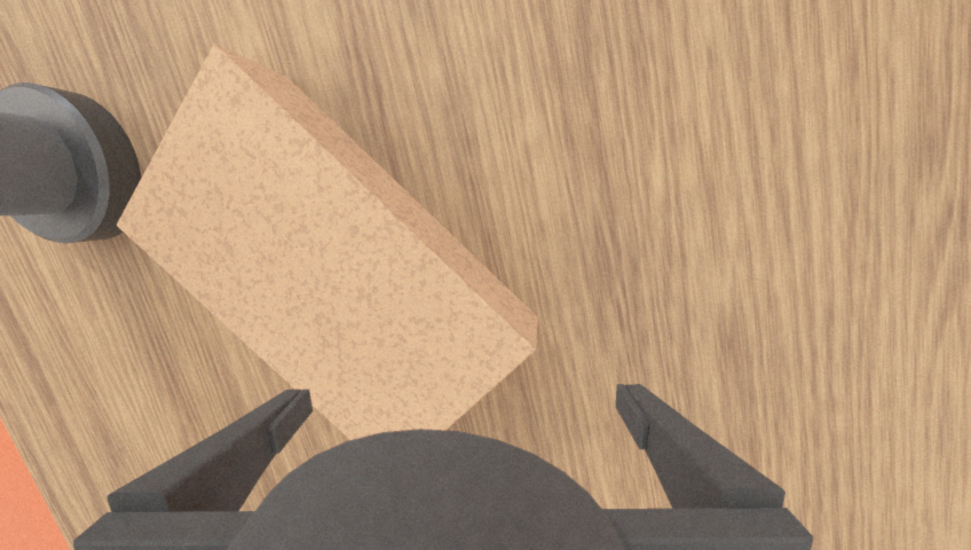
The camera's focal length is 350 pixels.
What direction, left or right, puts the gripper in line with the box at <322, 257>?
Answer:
left
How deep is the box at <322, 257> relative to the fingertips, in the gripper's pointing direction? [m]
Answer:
0.063
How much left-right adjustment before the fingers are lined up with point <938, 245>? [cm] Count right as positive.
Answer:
20.8
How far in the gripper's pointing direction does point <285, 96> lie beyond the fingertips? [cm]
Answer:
8.3
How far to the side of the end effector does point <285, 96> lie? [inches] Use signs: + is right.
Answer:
-3.4
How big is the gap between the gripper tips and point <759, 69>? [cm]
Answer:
18.6
